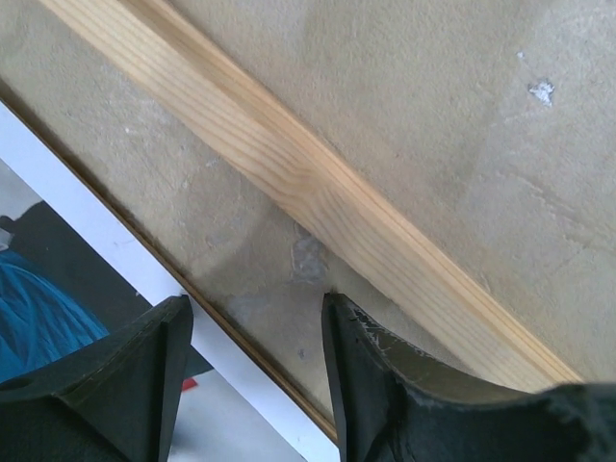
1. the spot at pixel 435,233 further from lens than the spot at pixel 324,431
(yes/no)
no
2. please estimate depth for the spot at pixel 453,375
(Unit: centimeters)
8.0 centimeters
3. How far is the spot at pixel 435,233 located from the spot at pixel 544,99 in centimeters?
5.0 centimeters
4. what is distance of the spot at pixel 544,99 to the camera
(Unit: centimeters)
12.5 centimeters
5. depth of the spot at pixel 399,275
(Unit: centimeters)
12.8 centimeters
